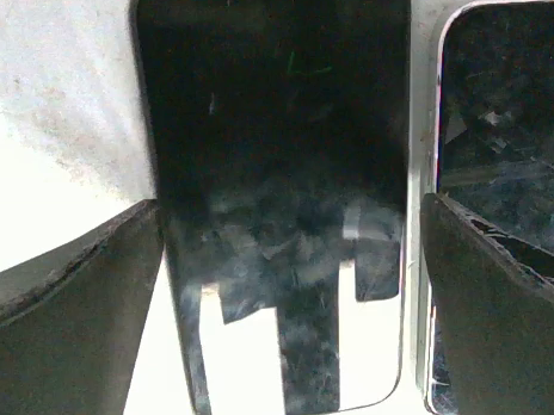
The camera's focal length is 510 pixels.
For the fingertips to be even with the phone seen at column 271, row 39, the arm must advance 2.7 cm.
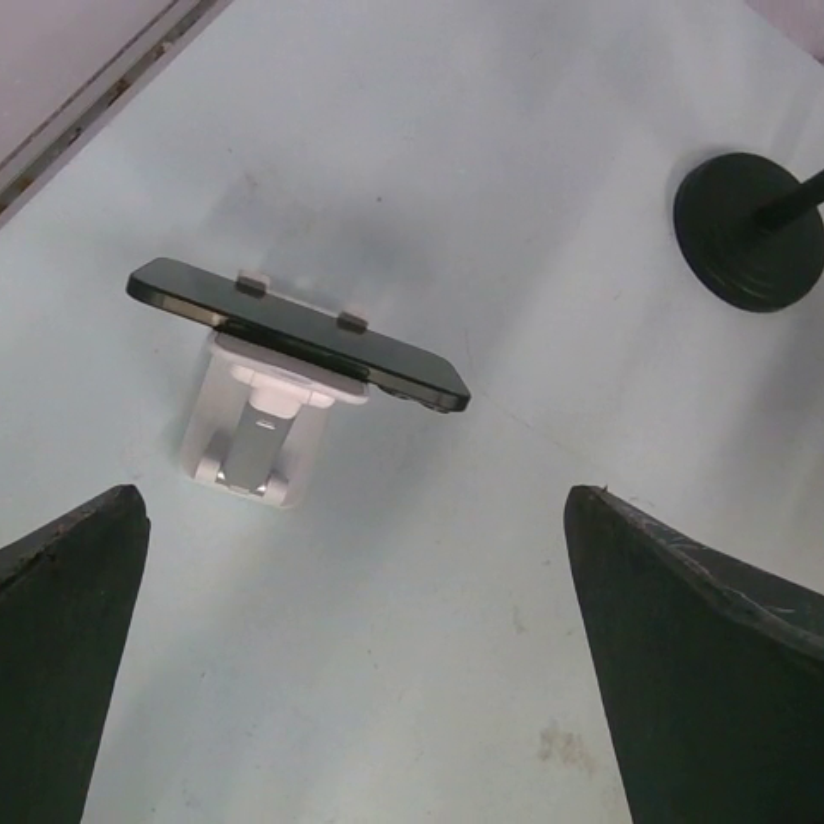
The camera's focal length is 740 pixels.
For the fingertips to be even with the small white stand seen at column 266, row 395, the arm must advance 11.6 cm.
